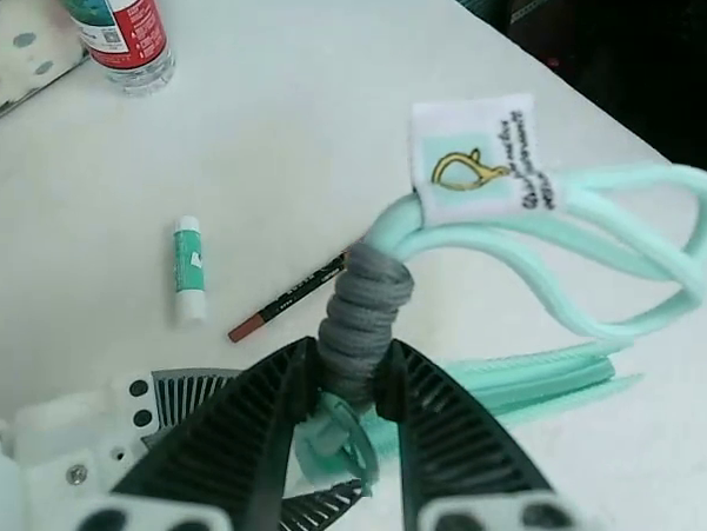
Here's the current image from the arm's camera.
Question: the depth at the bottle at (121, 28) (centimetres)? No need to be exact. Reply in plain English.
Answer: From the viewpoint of this photo, the bottle at (121, 28) is 39 cm away.

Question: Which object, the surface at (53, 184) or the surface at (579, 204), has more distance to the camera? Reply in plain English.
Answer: Between the surface at (53, 184) and the surface at (579, 204), the one lying at greater depth is the surface at (53, 184).

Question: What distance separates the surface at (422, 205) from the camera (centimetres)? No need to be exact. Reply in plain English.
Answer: The camera's distance to the surface at (422, 205) comes out to 11 cm.

